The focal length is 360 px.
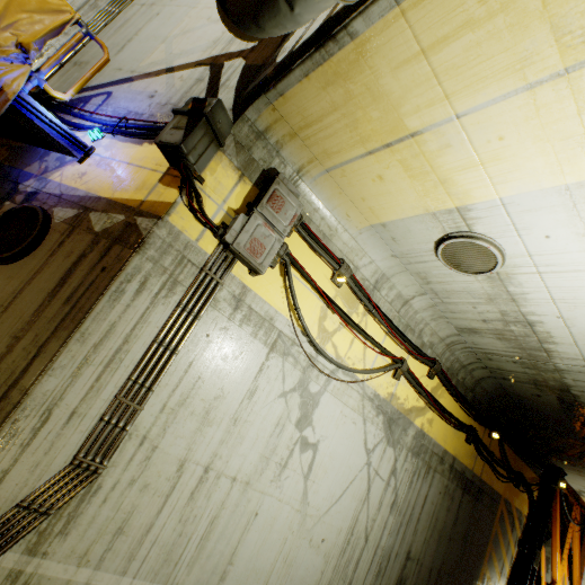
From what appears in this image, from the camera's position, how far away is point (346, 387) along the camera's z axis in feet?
18.2

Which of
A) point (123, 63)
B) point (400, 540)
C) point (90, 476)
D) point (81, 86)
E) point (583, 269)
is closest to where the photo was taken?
point (90, 476)

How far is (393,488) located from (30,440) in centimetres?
556

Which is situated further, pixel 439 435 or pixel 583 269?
pixel 439 435

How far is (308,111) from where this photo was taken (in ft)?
13.5

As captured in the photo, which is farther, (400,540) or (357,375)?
(400,540)

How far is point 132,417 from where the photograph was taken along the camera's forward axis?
11.9 ft

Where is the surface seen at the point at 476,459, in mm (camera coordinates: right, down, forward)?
(4060, 3708, 7962)

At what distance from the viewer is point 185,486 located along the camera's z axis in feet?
13.0

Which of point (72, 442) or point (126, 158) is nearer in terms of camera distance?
point (72, 442)

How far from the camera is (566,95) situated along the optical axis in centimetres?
286

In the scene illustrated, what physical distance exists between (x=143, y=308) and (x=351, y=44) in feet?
10.4

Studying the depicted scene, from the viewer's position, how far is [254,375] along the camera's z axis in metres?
4.55

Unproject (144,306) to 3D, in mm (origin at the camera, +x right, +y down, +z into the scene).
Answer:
(-1558, 147, 3753)

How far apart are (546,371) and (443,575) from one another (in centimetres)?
461

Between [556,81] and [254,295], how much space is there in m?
3.43

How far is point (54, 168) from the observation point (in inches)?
186

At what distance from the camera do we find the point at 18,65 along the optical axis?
432cm

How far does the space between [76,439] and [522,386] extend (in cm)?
783

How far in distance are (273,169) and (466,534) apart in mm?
8450

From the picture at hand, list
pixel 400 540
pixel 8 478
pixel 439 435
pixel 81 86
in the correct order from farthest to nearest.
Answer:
1. pixel 439 435
2. pixel 400 540
3. pixel 81 86
4. pixel 8 478

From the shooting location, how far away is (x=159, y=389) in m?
3.83

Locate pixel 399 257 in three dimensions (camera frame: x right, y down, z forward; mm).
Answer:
(1643, -529, 5629)
